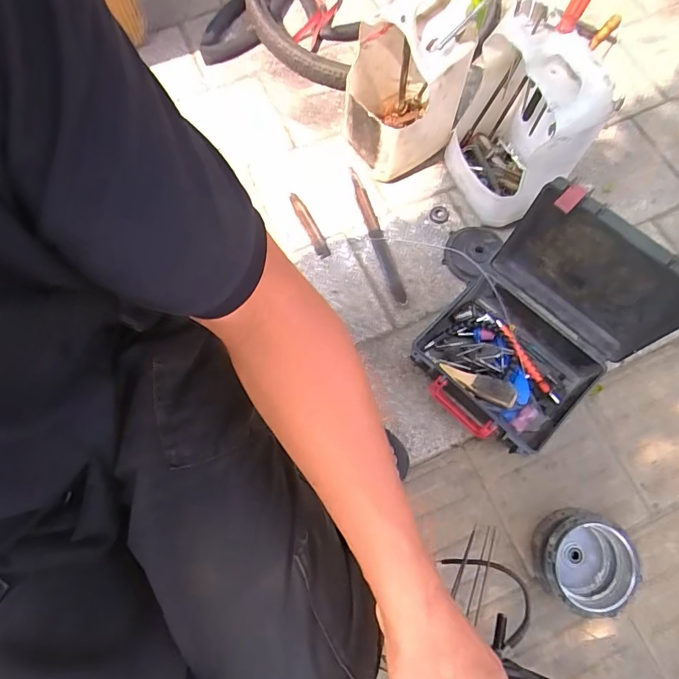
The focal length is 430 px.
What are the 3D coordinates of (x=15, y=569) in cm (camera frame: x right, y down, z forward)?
(-25.3, 17.9, 33.7)

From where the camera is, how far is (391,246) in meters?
0.923

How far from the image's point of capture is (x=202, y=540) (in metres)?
0.333

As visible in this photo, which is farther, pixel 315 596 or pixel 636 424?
pixel 636 424

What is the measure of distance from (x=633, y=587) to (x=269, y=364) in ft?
2.313

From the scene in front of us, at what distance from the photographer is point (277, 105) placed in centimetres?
107.1

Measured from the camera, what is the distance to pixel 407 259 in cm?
92.0

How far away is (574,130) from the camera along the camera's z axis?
0.690 metres

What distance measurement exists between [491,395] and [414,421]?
0.489ft

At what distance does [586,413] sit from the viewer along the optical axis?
814mm

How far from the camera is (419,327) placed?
88.4 centimetres

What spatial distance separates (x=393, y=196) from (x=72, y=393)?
0.816 metres

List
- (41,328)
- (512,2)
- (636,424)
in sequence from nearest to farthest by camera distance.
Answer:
1. (41,328)
2. (512,2)
3. (636,424)

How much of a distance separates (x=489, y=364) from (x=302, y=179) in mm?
600

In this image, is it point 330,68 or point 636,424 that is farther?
point 330,68

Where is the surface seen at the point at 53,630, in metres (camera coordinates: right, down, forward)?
(-0.209, 0.212, 0.315)

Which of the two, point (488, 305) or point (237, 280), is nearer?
point (237, 280)

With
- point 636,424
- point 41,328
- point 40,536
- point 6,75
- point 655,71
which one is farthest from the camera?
point 655,71

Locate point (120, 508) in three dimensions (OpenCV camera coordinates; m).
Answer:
(-0.186, 0.144, 0.367)

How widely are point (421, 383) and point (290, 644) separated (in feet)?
1.935

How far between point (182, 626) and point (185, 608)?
0.51 inches

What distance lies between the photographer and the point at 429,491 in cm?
77.3

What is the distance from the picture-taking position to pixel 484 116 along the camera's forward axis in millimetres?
918
